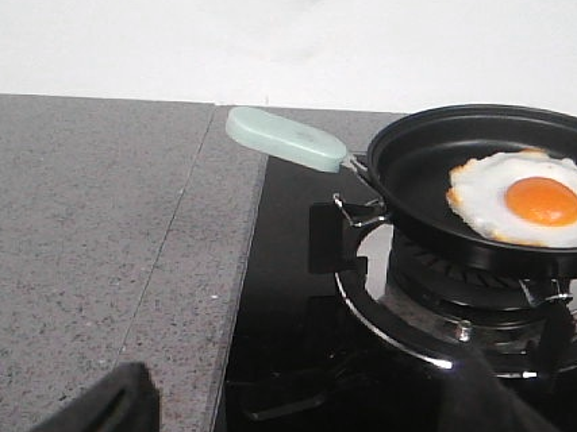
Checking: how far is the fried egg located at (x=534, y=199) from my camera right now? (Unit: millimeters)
Its depth is about 356 mm.
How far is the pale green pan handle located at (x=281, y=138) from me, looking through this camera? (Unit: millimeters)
Approximately 347 mm.
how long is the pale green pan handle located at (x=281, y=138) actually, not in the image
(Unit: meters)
It's about 0.065 m long.
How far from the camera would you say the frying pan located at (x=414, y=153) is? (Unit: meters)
Close to 0.421 m.
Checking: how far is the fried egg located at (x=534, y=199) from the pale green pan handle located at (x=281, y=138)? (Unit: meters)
They're about 0.139 m apart.
